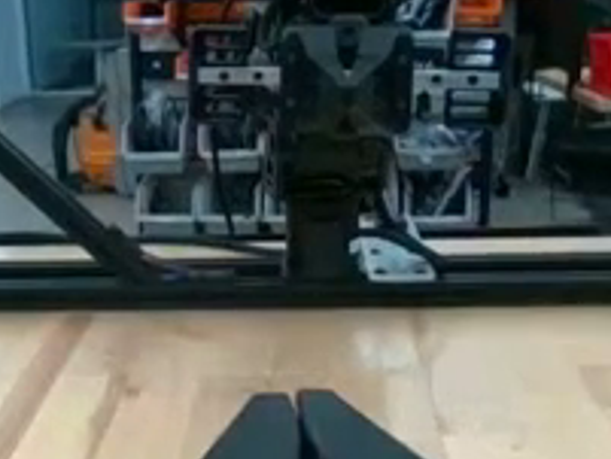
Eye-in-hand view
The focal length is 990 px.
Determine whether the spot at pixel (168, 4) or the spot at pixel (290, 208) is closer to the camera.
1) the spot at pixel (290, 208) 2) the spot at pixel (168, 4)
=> 1
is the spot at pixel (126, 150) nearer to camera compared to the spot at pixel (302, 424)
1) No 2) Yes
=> 1
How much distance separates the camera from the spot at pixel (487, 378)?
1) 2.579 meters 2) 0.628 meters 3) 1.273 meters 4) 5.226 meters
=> 2
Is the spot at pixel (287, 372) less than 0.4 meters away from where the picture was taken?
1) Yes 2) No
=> 2
